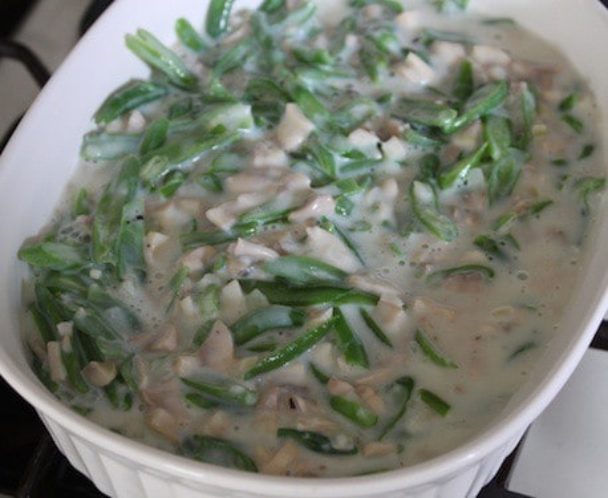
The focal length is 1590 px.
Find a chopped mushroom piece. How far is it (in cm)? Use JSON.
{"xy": [331, 250], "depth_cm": 61.9}
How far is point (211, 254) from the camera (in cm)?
62.3
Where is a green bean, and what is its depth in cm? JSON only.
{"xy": [309, 294], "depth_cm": 60.5}
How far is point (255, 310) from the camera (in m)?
0.604
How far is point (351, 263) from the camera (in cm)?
62.0
